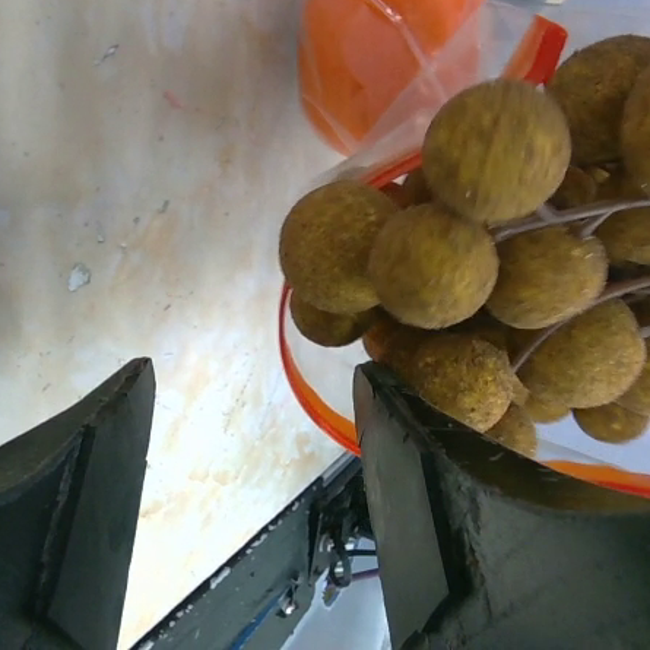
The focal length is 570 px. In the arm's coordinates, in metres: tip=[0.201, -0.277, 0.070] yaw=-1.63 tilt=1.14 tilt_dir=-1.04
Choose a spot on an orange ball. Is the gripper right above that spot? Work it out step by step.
Orange ball: at (384, 8)
Spot straight below the gripper: (85, 331)
Error right in the image ~ 0.088 m
Error up in the image ~ 0.096 m
Image right, in the arm's axes = (cos(yaw), sin(yaw)) = (cos(-1.63), sin(-1.63)) = (-0.059, -0.998)
Image up, in the arm's axes = (-sin(yaw), cos(yaw)) = (0.998, -0.059)
Move = error right * image right + error up * image up = 0.088 * (-0.059, -0.998) + 0.096 * (0.998, -0.059) = (0.091, -0.093) m
Goal = tip + move = (0.201, -0.277) + (0.091, -0.093) = (0.292, -0.370) m
Length of the move = sqrt(0.091**2 + (-0.093)**2) = 0.130 m
Lined up (within 0.02 m)? 0.130 >= 0.02, so no
